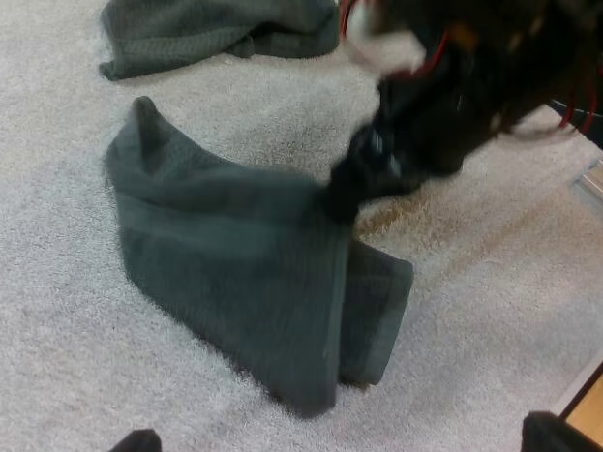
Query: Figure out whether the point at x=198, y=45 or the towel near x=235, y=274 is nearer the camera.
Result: Of the point at x=198, y=45 and the towel near x=235, y=274, the one nearer the lens is the towel near x=235, y=274.
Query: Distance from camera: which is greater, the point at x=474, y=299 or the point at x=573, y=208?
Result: For the point at x=474, y=299 versus the point at x=573, y=208, the deeper object is the point at x=573, y=208.
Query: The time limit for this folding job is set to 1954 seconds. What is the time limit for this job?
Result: 1954 seconds
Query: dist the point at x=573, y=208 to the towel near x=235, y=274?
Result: The distance separating the point at x=573, y=208 and the towel near x=235, y=274 is roughly 29.9 centimeters.
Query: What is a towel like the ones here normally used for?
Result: Drying or wiping things
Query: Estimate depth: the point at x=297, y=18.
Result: The point at x=297, y=18 is at a depth of 51.4 centimeters.
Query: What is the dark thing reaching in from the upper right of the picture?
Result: A black robotic gripper or hand
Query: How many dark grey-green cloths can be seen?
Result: There are two dark grey-green cloths.
